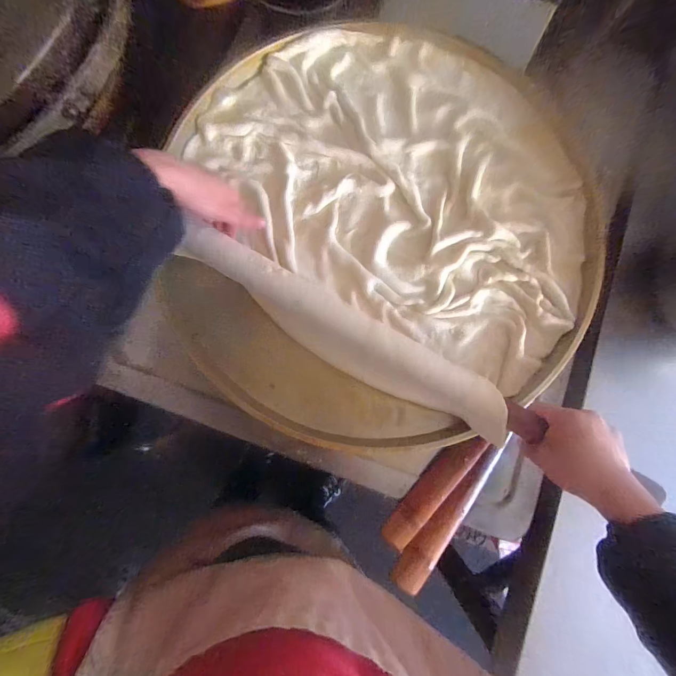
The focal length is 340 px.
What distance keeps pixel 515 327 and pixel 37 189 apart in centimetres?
56.9

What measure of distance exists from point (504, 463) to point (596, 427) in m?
0.166

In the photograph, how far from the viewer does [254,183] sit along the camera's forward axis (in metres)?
0.439

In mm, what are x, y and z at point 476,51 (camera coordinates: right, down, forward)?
(196, -407, 483)

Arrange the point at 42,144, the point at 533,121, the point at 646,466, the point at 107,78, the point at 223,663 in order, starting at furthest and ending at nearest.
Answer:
1. the point at 646,466
2. the point at 533,121
3. the point at 107,78
4. the point at 42,144
5. the point at 223,663

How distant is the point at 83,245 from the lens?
423 millimetres

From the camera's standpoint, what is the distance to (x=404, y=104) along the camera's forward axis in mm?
464

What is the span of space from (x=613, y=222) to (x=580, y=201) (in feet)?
0.382

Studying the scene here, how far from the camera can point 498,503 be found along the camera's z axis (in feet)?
1.483

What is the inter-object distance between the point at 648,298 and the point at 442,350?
36.0 cm

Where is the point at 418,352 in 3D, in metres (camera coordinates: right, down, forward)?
(0.082, 0.015, 0.347)

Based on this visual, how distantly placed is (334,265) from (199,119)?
0.264m

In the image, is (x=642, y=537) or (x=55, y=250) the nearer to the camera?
(x=642, y=537)

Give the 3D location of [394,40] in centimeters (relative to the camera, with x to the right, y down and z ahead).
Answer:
(7.8, -41.4, 47.2)

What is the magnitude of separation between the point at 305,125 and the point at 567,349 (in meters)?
0.437

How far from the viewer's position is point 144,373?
47.2cm

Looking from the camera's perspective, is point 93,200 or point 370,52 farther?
point 370,52

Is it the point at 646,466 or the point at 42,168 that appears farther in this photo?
the point at 646,466

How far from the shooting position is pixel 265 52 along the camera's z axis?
1.489ft

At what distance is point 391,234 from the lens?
0.433 meters

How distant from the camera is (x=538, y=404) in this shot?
1.159ft

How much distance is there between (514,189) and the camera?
0.453m

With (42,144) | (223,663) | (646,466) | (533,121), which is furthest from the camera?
(646,466)
